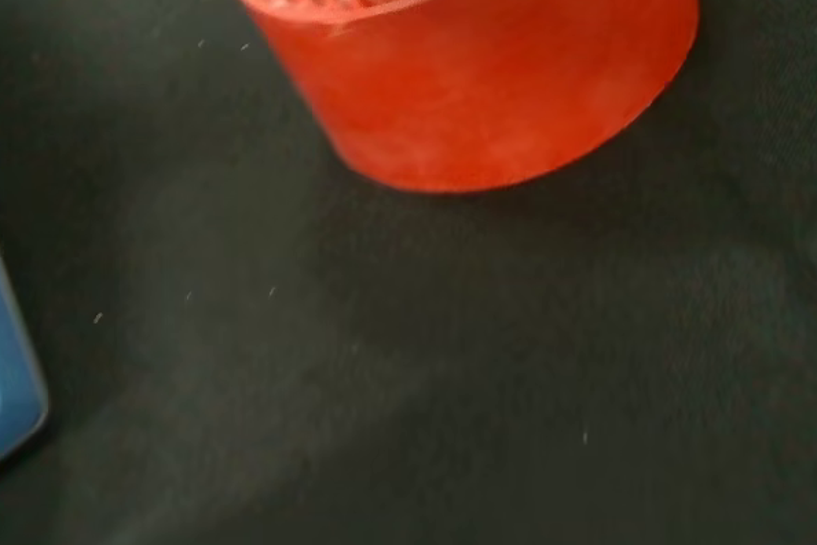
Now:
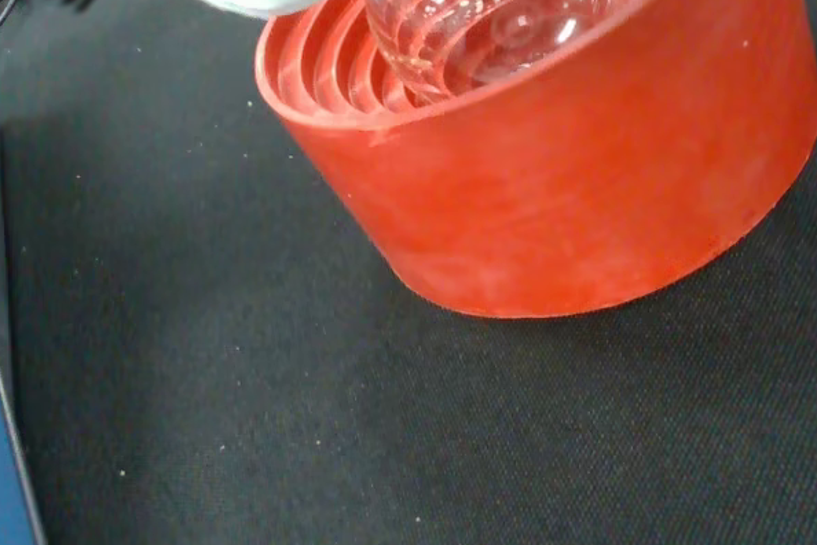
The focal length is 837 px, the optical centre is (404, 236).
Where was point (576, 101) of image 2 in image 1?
[497, 9]
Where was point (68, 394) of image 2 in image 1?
[42, 251]
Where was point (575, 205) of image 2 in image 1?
[492, 96]
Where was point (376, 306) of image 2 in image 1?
[322, 180]
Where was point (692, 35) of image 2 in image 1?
out of view
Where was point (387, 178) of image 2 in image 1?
[340, 66]
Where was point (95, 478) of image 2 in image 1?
[74, 318]
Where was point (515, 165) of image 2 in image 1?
[446, 60]
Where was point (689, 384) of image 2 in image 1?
[572, 242]
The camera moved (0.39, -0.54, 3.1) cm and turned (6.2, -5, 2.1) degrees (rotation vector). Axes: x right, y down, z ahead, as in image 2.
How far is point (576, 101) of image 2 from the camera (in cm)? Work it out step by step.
Same point in image 1: (497, 9)
Lens distortion: small
Corrected for the turn = (497, 9) rotated by (-6.2, 5, -2.1) degrees = (562, 97)
Shift in x = 562 - 576 = -14 px
Pixels from centre = 562 - 404 = 158 px
Depth = (focal length * move right - pixels from centre * move ahead) / shift = (837 * 0.39 - 158 * 3.1) / (-14) = (326.43 - 489.8) / (-14) = -163.37 / (-14) = 11.7 cm
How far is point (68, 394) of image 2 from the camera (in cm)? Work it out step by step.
Same point in image 1: (42, 251)
Lens distortion: small
Corrected for the turn = (42, 251) rotated by (-6.2, 5, -2.1) degrees = (126, 352)
Shift in x = 126 - 68 = 58 px
Pixels from centre = 126 - 404 = -278 px
Depth = (focal length * move right - pixels from centre * move ahead) / shift = (837 * 0.39 - (-278) * 3.1) / 58 = (326.43 - (-861.8)) / 58 = 1188.23 / 58 = 20.5 cm
